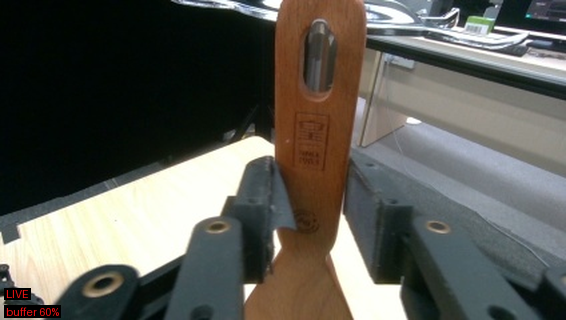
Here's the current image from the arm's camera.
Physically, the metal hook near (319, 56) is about 2.1 centimeters in length.
